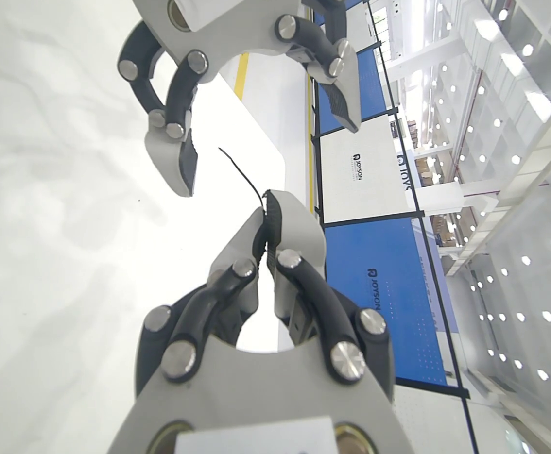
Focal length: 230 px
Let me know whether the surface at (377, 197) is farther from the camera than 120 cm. Yes
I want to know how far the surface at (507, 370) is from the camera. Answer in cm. 538.2 cm
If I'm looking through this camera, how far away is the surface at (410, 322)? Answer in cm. 191.4 cm
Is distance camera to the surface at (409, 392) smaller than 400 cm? Yes
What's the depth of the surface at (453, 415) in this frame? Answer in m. 1.545 m
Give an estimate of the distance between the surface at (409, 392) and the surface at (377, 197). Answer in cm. 162.3 cm
